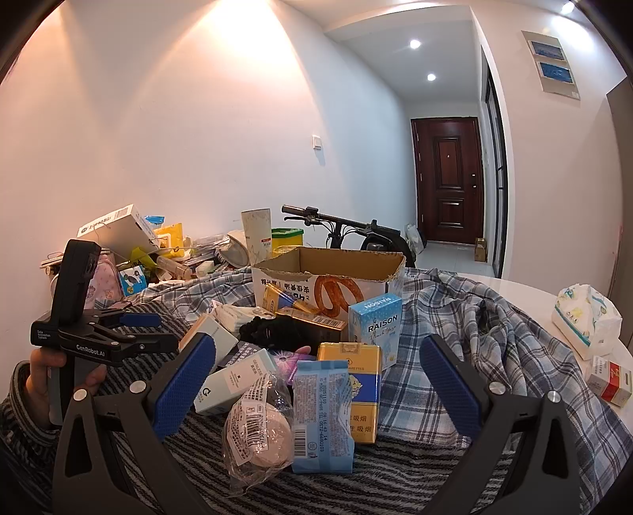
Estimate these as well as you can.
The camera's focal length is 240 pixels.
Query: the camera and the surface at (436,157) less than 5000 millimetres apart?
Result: Yes
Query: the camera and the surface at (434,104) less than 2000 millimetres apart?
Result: No
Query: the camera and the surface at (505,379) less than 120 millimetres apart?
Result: No
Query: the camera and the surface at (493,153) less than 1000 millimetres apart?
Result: No
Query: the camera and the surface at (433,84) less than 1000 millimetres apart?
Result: No
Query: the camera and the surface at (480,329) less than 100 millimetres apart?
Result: No
